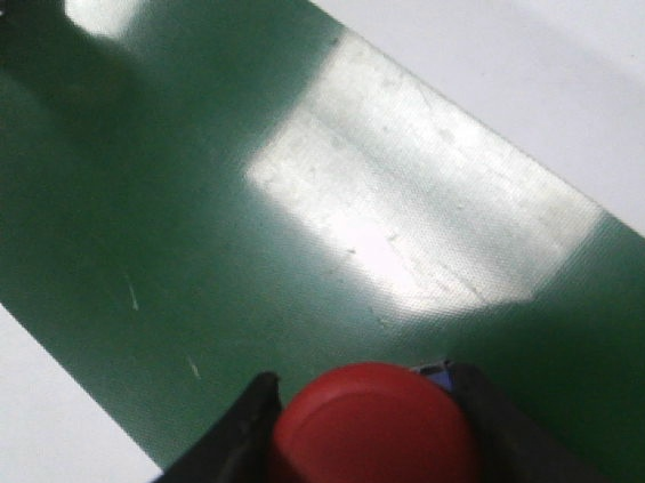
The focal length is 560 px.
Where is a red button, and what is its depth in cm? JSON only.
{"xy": [373, 459], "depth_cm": 9.1}
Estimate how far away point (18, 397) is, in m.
0.272
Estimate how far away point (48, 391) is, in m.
0.270
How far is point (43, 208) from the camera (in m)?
0.201
